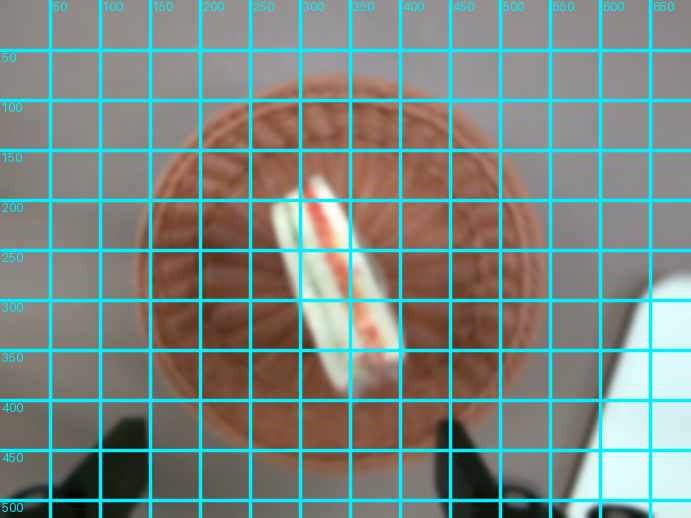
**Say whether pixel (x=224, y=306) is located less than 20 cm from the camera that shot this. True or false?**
false

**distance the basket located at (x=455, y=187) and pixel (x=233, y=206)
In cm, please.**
17.0

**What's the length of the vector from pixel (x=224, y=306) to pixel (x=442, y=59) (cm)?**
25.6

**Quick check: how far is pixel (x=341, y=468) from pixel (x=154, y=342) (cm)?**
17.3

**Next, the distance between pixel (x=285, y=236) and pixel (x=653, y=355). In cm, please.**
32.2

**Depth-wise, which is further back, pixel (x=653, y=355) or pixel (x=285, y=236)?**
pixel (x=653, y=355)

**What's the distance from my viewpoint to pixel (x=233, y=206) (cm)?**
37.9

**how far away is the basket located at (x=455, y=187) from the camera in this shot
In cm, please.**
37.2

